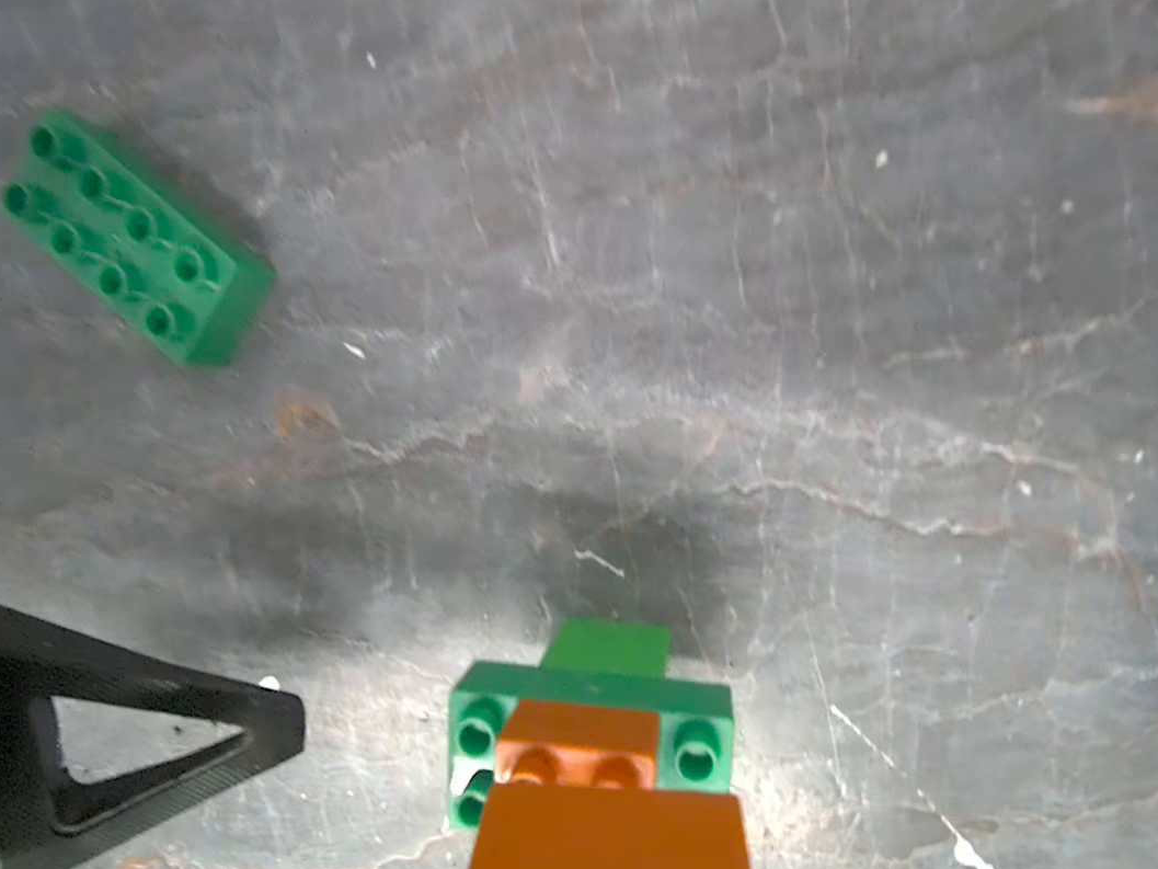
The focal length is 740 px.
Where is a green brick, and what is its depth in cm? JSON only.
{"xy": [146, 251], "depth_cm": 19.7}
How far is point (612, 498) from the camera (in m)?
0.210
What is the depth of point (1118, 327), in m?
0.186
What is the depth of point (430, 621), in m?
0.224
